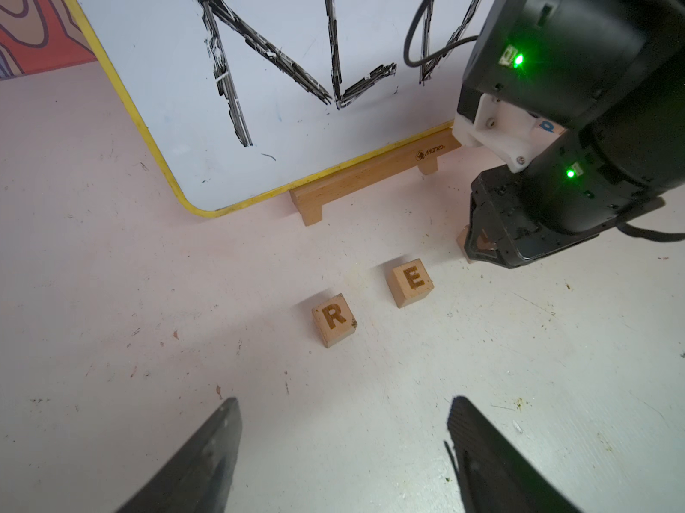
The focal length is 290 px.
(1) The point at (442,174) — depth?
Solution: 13.7 in
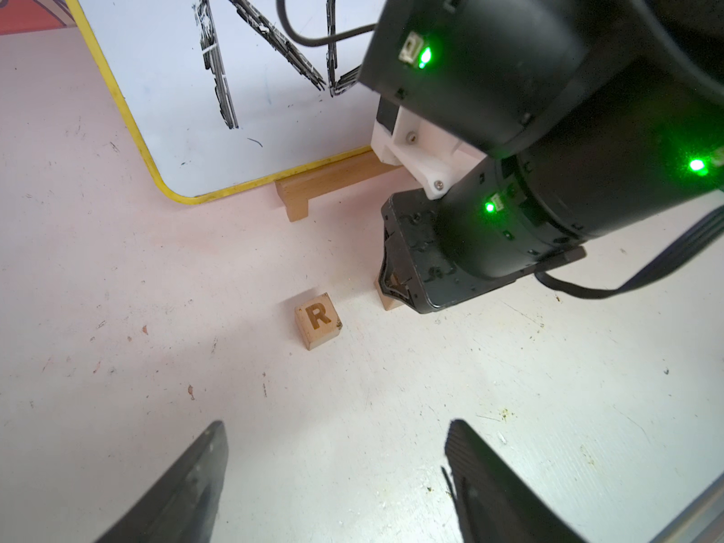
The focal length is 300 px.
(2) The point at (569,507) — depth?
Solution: 9.8 in
